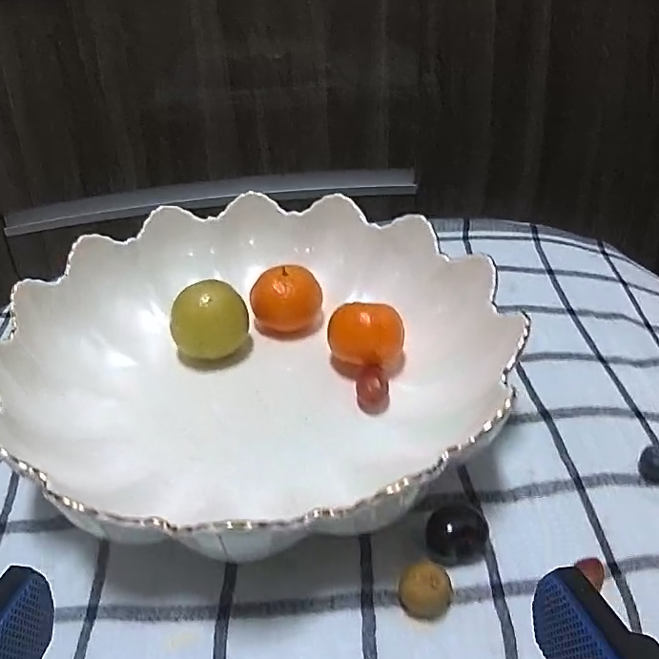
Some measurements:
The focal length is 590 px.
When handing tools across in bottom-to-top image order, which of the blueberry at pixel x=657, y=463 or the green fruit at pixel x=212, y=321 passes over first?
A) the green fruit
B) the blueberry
B
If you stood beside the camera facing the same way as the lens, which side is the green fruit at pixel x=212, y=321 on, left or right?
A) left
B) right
A
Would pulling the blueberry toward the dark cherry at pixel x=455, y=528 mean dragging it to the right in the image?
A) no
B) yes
A
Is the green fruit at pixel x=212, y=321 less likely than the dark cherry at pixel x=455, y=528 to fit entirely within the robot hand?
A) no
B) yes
B
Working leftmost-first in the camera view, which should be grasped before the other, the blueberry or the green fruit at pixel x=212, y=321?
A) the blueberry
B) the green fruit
B
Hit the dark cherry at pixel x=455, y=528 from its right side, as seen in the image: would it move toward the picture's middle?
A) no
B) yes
B
